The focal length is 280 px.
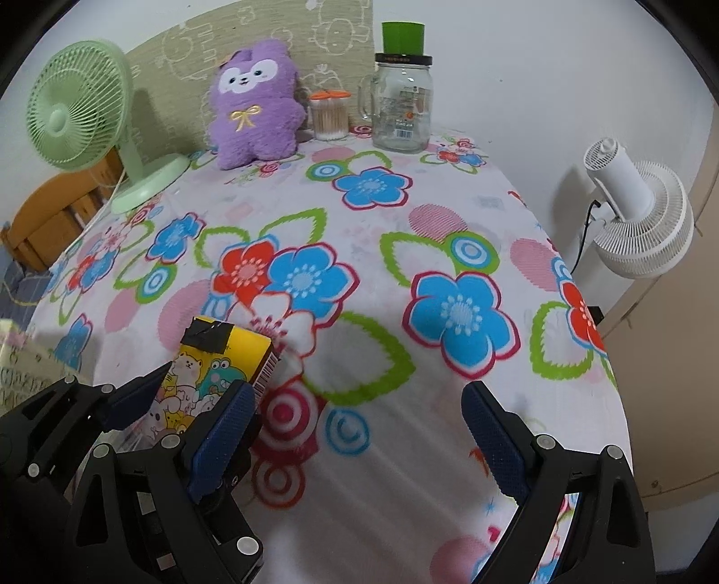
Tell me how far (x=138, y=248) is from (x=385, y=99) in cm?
35.0

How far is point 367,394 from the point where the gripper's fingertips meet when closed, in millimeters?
22

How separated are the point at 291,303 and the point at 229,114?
0.998ft

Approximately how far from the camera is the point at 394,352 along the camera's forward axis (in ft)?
0.531

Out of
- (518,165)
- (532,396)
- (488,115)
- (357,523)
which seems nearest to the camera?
(357,523)

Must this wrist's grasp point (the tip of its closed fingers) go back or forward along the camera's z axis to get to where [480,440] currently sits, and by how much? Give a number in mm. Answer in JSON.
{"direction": "back", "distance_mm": 39}

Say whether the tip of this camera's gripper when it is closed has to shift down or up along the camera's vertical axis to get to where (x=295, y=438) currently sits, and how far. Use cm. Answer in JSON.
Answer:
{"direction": "down", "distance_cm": 3.3}

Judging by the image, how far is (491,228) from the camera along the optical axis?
0.751 feet

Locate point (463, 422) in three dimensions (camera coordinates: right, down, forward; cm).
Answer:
(5.8, 6.3, 13.4)

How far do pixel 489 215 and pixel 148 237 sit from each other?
0.380 metres

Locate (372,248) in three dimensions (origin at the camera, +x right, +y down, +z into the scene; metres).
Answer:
(0.012, -0.046, 0.214)

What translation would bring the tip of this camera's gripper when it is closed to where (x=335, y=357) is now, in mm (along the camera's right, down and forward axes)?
(-14, -7, 32)

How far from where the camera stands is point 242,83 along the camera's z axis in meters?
0.262

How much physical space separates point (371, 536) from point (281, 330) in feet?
0.437

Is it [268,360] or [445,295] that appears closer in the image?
[268,360]

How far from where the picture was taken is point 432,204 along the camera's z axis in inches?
9.83

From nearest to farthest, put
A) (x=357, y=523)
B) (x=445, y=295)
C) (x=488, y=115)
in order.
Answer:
(x=357, y=523) → (x=445, y=295) → (x=488, y=115)

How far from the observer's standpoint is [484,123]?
395 mm

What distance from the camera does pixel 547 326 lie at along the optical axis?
0.545 feet

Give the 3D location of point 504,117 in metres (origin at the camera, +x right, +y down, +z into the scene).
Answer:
(0.279, -0.360, 0.378)

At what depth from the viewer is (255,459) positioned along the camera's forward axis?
0.414 feet

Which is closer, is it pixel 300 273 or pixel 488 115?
pixel 300 273

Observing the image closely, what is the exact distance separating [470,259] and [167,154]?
1.820 ft

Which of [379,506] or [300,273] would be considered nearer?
[379,506]

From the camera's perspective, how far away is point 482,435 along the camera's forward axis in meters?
0.088

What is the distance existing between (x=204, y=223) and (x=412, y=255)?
21.5 centimetres

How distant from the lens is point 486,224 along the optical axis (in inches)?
9.13
